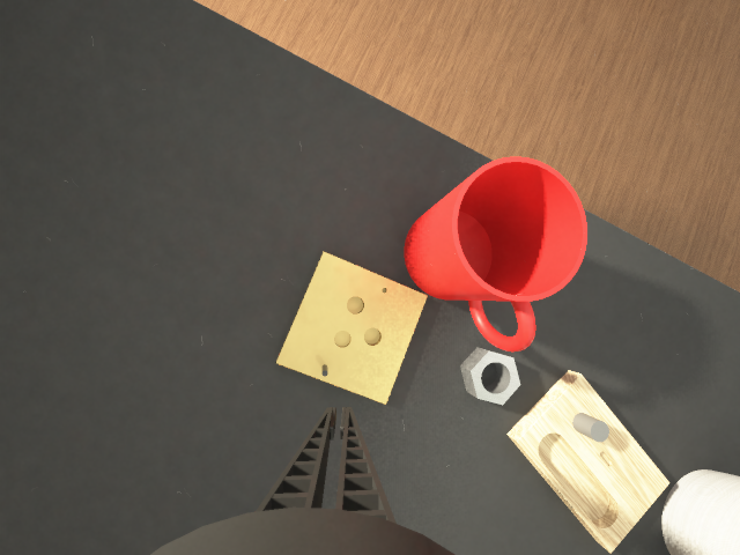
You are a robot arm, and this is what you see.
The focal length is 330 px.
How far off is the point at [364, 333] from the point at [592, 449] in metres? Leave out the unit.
0.22
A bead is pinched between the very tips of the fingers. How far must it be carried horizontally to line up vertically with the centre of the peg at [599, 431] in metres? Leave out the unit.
0.21
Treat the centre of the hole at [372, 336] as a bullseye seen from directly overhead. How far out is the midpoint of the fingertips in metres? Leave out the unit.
0.04
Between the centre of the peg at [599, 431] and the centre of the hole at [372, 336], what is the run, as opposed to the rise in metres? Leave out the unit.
0.19
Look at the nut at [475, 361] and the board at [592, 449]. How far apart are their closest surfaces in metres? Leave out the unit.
0.03
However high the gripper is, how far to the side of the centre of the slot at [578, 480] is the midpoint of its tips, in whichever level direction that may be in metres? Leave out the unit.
0.23
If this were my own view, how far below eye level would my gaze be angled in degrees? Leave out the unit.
81
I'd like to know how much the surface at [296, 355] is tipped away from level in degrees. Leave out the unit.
0
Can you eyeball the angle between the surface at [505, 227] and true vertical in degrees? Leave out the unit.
0
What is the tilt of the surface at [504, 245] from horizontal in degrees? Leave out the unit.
90
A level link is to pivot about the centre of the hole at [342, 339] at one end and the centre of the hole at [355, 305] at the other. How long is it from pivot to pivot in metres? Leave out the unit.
0.03
